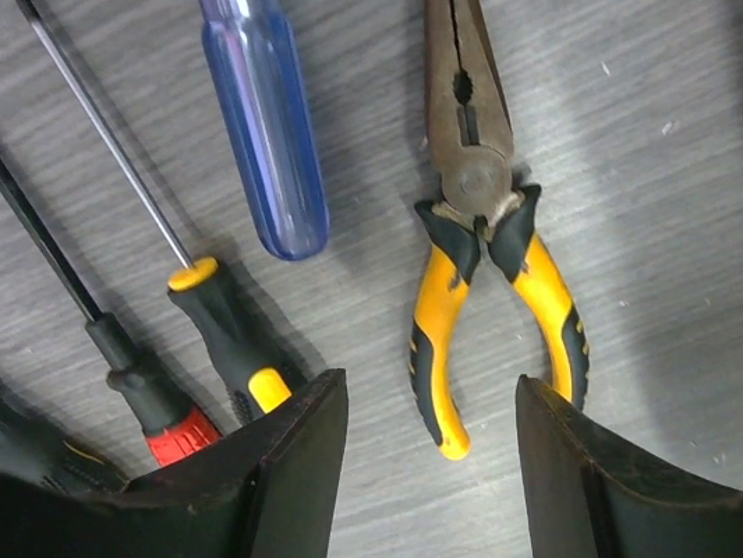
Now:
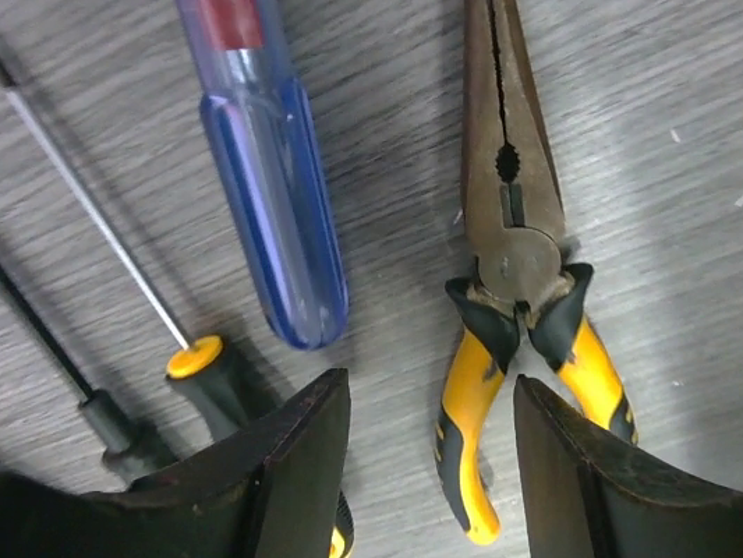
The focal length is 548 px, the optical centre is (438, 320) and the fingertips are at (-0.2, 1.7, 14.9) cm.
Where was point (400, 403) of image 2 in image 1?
[377, 325]
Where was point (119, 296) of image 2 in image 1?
[125, 221]
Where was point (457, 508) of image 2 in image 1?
[430, 421]
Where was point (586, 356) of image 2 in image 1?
[537, 267]
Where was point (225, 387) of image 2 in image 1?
[220, 298]
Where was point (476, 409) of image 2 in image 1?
[444, 319]
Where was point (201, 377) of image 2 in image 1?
[199, 289]
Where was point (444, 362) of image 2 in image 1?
[416, 283]
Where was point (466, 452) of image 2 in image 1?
[436, 363]
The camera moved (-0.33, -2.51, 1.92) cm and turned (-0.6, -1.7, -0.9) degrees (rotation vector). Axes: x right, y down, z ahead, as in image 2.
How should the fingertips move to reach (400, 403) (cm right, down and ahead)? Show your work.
Same point in image 1: (377, 325)
Lens distortion: small
Without the rotation = (377, 325) rotated by (0.6, 1.7, 0.9) degrees = (393, 318)
Parallax in y = 318 − 403 = -85 px
Pixels from centre = 318 − 320 = -2 px
Depth = (focal length × move down − pixels from centre × move ahead) / parallax = (548 × (-2.51) − (-2) × 1.92) / (-85) = (-1375.48 − (-3.84)) / (-85) = -1371.64 / (-85) = 16.1 cm
Right of the camera = (x − centre x) × depth / focal length = (400 − 438) × 16.1 / 548 = -1.1 cm
Down from the camera = (y − centre y) × depth / focal length = (403 − 320) × 16.1 / 548 = 2.4 cm
Offset = (right, down, depth) − fingertips = (-1.1, 2.4, 16.1) − (-0.2, 1.7, 14.9) = (-0.9, 0.7, 1.2) cm
Would closing now pinch that exact spot? maybe
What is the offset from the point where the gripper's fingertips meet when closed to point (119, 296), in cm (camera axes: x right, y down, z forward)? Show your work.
Same point in image 1: (125, 221)
Lens distortion: small
Without the rotation = (125, 221) rotated by (0.6, 1.7, 0.9) degrees = (147, 212)
Parallax in y = 212 − 296 = -84 px
Pixels from centre = 212 − 320 = -108 px
Depth = (focal length × move down − pixels from centre × move ahead) / parallax = (548 × (-2.51) − (-108) × 1.92) / (-84) = (-1375.48 − (-207.36)) / (-84) = -1168.12 / (-84) = 13.9 cm
Right of the camera = (x − centre x) × depth / focal length = (119 − 438) × 13.9 / 548 = -8.1 cm
Down from the camera = (y − centre y) × depth / focal length = (296 − 320) × 13.9 / 548 = -0.6 cm
Offset = (right, down, depth) − fingertips = (-8.1, -0.6, 13.9) − (-0.2, 1.7, 14.9) = (-7.9, -2.3, -1.0) cm
Would closing now pinch that exact spot? no
